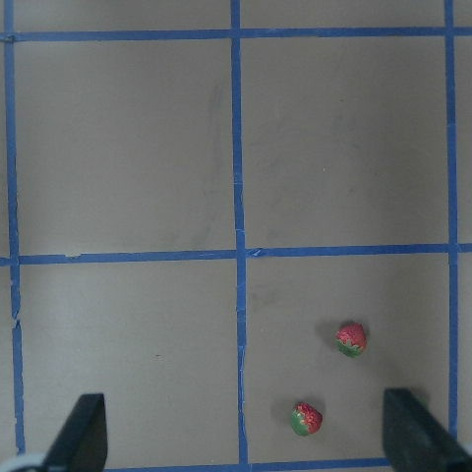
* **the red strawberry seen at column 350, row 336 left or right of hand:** right
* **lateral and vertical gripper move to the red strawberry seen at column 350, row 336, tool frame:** right by 14 centimetres / down by 8 centimetres
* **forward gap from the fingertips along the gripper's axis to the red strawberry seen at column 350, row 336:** 32 centimetres
